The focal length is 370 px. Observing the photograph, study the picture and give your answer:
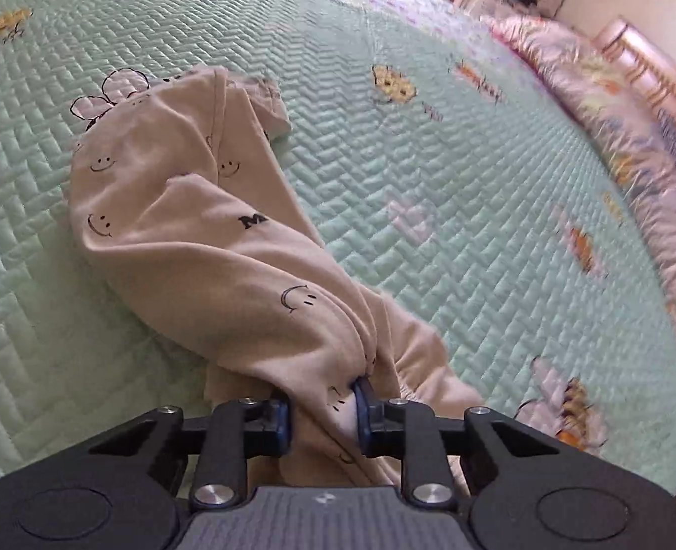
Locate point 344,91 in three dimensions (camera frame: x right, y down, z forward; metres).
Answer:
(0.009, -0.219, 0.409)

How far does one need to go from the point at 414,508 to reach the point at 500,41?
5.321 ft

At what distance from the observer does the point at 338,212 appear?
0.298 m

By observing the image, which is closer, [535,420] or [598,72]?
[535,420]

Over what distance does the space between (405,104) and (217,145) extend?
0.310 m

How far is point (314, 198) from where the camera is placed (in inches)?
11.67

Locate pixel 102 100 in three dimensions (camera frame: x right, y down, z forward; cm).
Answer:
(-21.2, -16.4, 26.4)

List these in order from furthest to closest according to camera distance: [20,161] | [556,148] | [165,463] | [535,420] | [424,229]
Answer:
[556,148], [424,229], [535,420], [20,161], [165,463]

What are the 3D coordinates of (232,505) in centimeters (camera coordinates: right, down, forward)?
(-1.9, 4.3, 5.8)

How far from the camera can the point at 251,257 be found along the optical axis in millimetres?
174

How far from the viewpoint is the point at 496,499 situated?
56 millimetres

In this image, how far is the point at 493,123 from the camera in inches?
21.98

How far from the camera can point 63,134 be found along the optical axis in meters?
0.231

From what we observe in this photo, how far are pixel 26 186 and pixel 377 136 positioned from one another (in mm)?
337

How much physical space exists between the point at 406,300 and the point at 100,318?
21.0 cm

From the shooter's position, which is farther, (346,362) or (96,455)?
(346,362)

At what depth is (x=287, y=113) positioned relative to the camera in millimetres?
343

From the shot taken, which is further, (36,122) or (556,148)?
(556,148)

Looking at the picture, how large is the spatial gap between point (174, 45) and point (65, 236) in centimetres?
29.2

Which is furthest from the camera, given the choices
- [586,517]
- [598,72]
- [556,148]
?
[598,72]

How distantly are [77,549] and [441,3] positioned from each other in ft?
5.449

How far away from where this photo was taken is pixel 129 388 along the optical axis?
171 mm

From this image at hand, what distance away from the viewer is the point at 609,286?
463 millimetres
